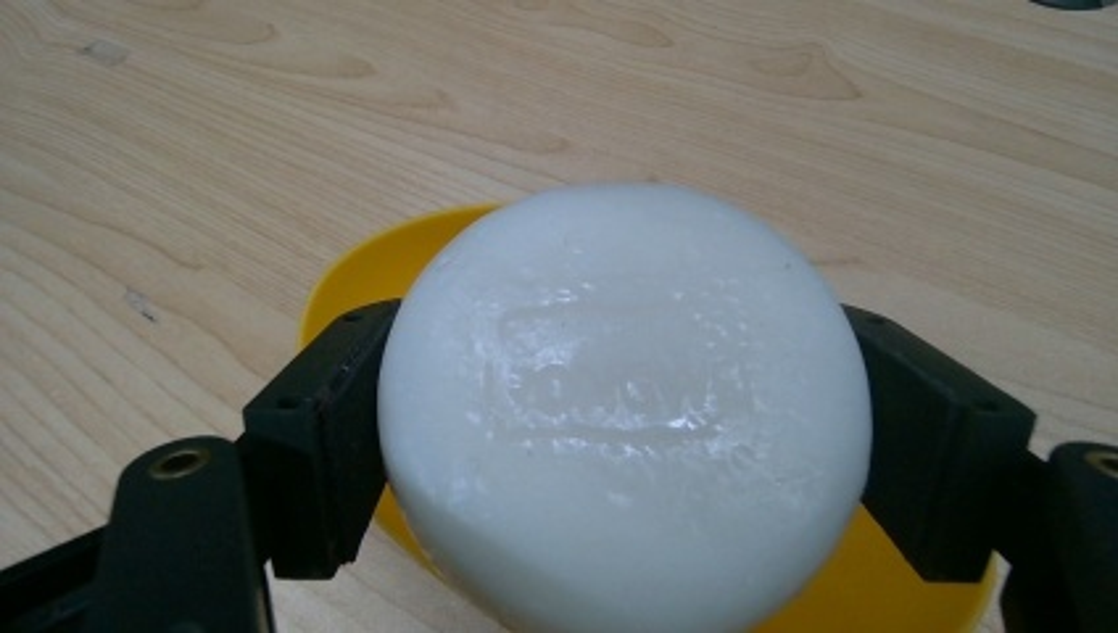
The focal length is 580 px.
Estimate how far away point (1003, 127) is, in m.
0.18
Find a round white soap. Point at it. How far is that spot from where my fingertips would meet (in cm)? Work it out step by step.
Where the fingertips would meet: at (603, 349), depth ≈ 11.2 cm
Round white soap: at (626, 394), depth ≈ 6.8 cm
Forward = object depth - fingertip depth = 6.8 - 11.2 = -4.4 cm
Right of the fingertips ≈ -0.1 cm
Down from the fingertips ≈ 0.3 cm
Straight-line distance = sqrt(forward^2 + right^2 + down^2) = sqrt((-4.4)^2 + (-0.1)^2 + 0.3^2) = 4.4 cm
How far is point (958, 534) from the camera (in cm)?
7.0
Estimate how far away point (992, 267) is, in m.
0.17
